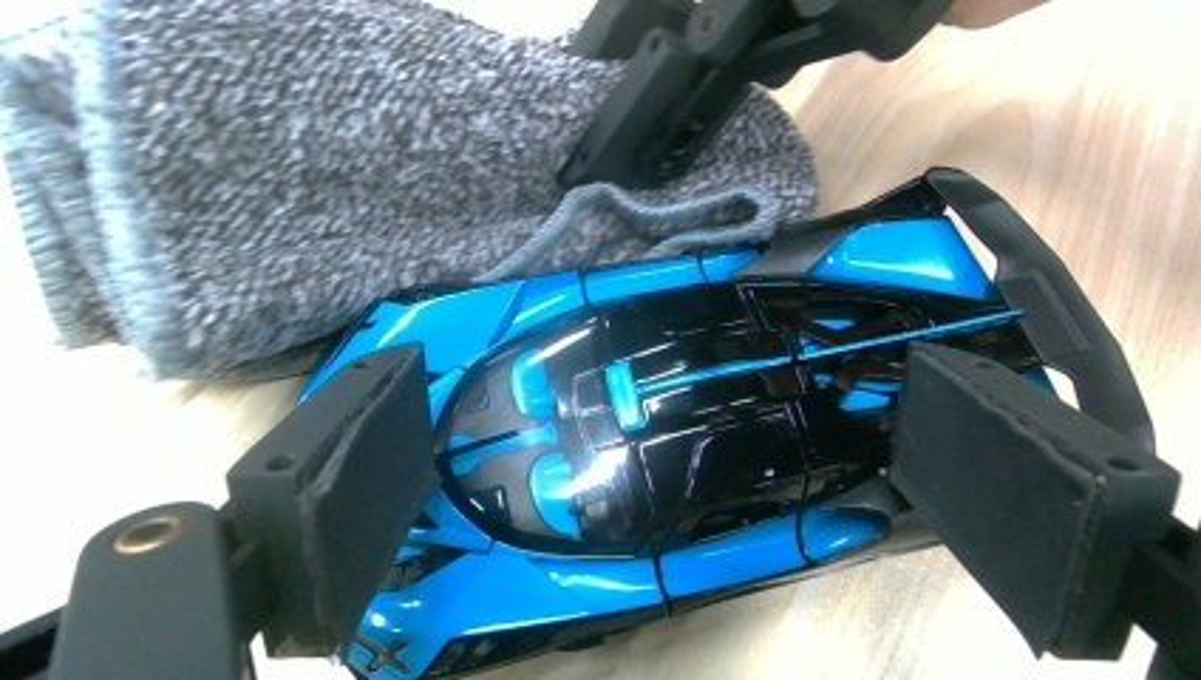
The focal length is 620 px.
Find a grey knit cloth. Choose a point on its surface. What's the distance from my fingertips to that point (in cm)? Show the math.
Where the fingertips would meet: pixel (653, 381), depth ≈ 11.4 cm
Grey knit cloth: pixel (355, 171), depth ≈ 11.1 cm
Ahead = object depth - fingertip depth = 11.1 - 11.4 = -0.3 cm
Right of the fingertips ≈ -5.4 cm
Down from the fingertips ≈ -3.8 cm
Distance = sqrt(ahead^2 + right^2 + down^2) = sqrt((-0.3)^2 + (-5.4)^2 + (-3.8)^2) = 6.6 cm
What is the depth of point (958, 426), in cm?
7.5
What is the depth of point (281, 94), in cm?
10.3
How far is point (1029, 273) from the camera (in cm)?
11.6
